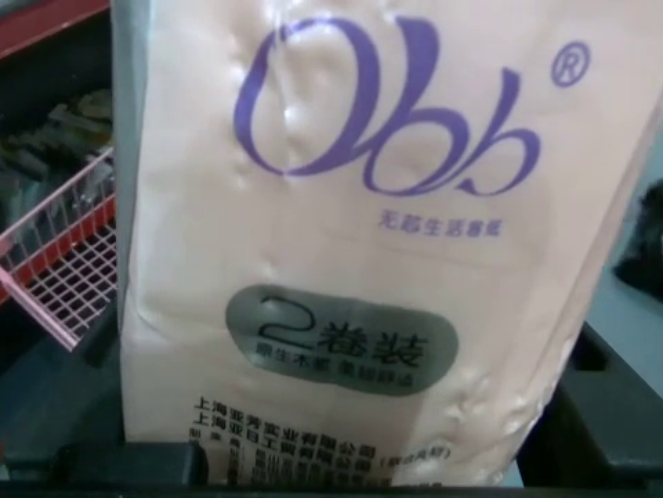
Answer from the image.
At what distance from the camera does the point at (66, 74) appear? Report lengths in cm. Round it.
96 cm.

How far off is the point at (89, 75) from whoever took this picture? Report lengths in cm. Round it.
102 cm.

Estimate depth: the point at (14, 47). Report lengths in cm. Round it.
56 cm.

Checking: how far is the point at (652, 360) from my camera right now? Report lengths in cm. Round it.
145 cm.

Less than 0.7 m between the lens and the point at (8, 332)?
No.

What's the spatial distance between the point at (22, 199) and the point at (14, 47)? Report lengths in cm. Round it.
36 cm.

